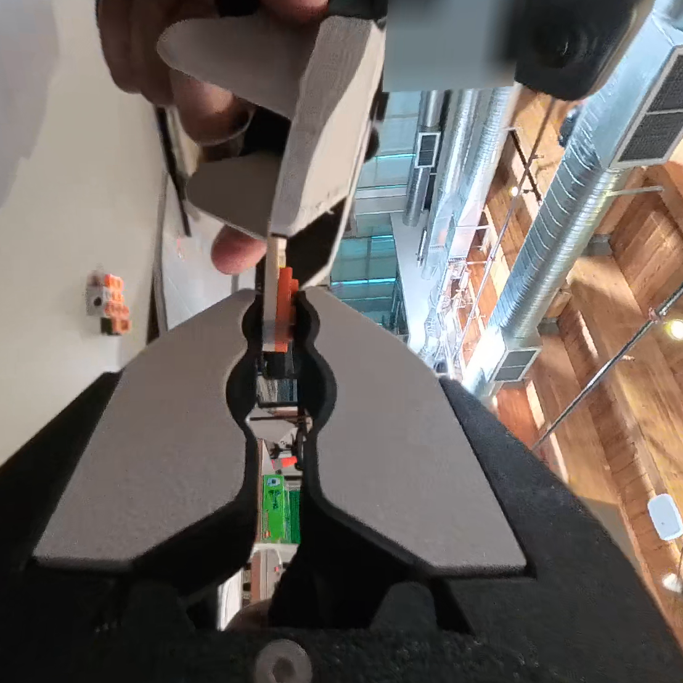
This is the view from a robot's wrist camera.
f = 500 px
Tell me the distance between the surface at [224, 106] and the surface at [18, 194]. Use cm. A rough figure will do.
About 10 cm apart.
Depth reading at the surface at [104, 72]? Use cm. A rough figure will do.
Maybe 29 cm.
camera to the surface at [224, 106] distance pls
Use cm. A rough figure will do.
Depth: 17 cm.
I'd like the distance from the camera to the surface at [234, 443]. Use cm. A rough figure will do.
Approximately 8 cm.
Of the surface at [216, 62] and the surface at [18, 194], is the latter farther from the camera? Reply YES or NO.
YES.
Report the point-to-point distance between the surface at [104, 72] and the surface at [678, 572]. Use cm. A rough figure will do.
About 490 cm apart.
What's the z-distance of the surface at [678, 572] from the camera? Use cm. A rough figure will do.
It's 403 cm away.
